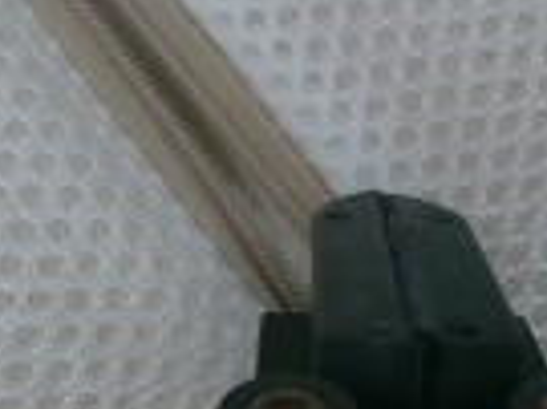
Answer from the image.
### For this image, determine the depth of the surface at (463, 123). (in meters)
0.097 m

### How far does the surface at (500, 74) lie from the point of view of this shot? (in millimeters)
100 mm

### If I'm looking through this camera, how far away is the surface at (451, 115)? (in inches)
3.8 in

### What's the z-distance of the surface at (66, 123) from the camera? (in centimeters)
10.3 cm

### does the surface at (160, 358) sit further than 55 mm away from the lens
Yes

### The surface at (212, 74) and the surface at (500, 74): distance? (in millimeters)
33 mm

